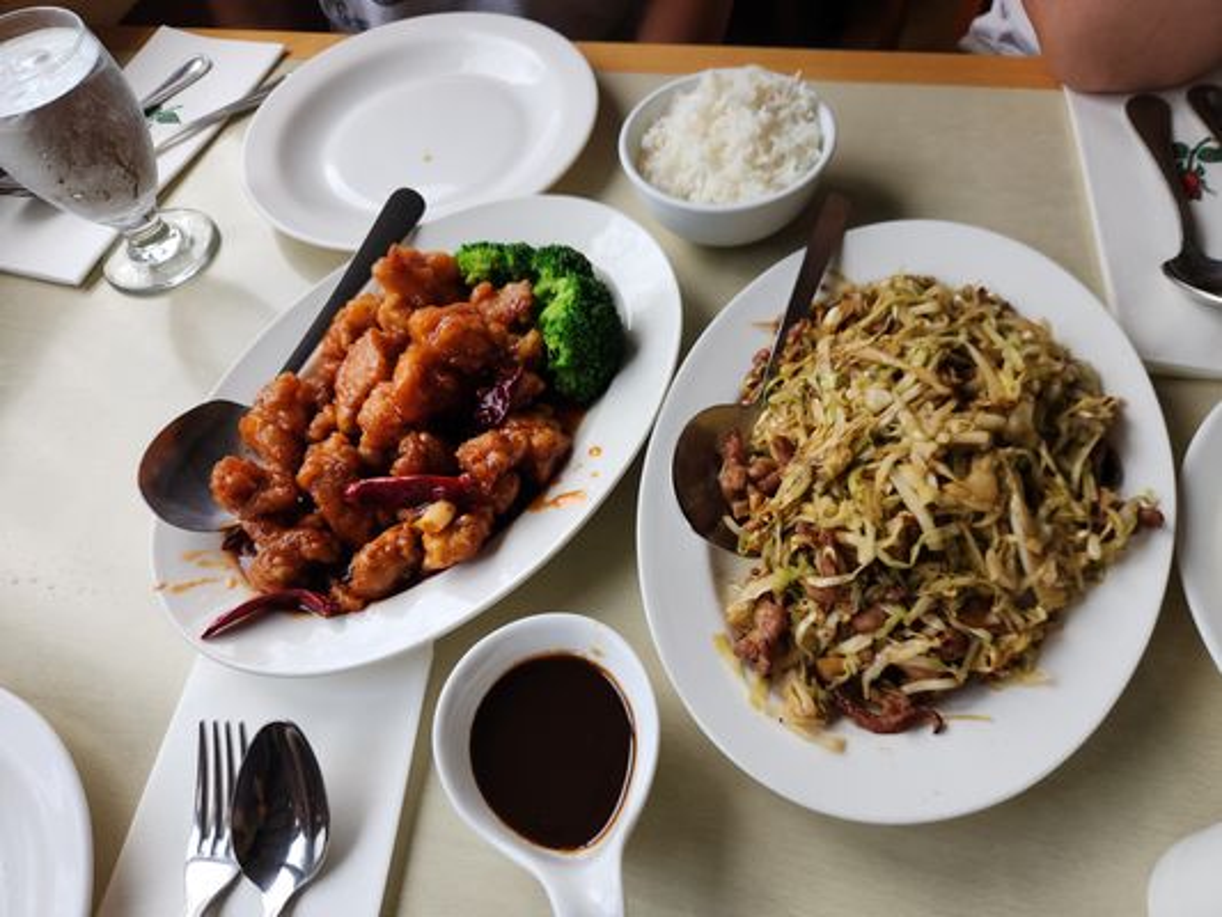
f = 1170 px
How wide is the white round plate @ (996, 716) from the gripper's point of view, in m?
0.244

How wide must the gripper open to fit around the small white bowl @ (718, 214), in m?
0.103

Tell me the width of the shredded cabbage @ (920, 500) in the real world. In m, please.
0.170

How far off is the shredded cabbage @ (920, 500) from whoever took this picture, in m?
0.495

How much length does the black-handled serving spoon @ (221, 418) have, in m?
0.213

How long would the empty white plate @ (418, 124) be if I held it up to a ruler, in m?
0.241

